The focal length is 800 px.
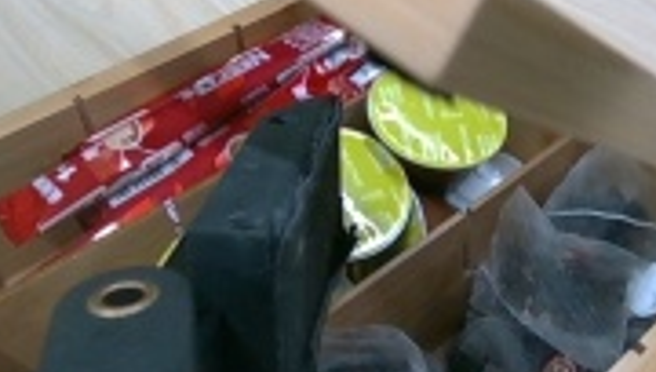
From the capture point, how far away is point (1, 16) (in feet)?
1.602

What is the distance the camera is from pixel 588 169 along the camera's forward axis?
0.263m

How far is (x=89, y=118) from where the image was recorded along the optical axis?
1.036ft

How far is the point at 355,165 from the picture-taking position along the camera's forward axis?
0.281m

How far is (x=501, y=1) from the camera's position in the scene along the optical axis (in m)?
0.085

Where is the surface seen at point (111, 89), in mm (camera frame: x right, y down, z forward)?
(-81, -38, 316)

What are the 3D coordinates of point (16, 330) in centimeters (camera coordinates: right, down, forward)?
(-9.2, 4.2, 26.1)

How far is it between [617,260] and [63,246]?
0.185 m

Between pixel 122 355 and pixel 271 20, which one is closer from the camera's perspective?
pixel 122 355

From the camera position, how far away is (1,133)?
0.992 ft

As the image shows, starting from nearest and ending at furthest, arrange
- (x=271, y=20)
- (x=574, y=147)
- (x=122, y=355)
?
(x=122, y=355)
(x=574, y=147)
(x=271, y=20)

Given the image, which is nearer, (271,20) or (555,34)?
(555,34)

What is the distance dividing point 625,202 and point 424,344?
0.086 m

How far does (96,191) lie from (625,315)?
17.6cm

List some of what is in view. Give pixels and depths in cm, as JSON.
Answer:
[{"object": "tea bags", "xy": [552, 286], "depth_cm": 24.1}]

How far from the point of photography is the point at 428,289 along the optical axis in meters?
0.266

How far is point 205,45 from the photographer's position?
1.089ft

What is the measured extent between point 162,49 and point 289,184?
26.3 centimetres
